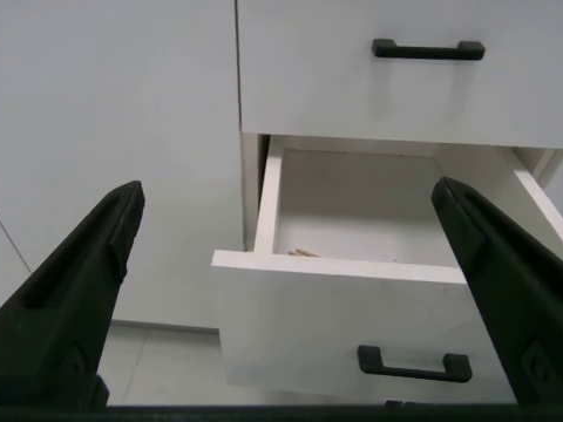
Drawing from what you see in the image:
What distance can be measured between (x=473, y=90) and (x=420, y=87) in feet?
0.18

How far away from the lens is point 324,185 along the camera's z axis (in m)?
0.64

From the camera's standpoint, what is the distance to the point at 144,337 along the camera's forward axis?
0.75 meters

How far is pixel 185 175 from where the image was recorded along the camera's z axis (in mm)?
477

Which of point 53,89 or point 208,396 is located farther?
point 208,396

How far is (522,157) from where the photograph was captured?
0.50 m

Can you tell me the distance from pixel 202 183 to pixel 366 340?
0.27 m

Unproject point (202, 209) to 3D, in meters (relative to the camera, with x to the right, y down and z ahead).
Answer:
(-0.107, -0.002, 0.510)

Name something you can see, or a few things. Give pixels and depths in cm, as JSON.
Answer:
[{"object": "open drawer", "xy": [360, 272], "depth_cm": 27.9}]

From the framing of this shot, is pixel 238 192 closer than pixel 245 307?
No

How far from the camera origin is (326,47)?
1.254 ft

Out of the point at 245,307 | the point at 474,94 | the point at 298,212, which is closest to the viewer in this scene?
the point at 245,307

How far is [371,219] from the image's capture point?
23.26 inches

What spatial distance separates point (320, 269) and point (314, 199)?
0.34m

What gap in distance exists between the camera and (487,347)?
0.34 metres

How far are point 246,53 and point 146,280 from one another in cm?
39.1

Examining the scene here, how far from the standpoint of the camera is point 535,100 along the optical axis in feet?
1.35

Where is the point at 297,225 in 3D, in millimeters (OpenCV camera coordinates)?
(22, 22, 572)
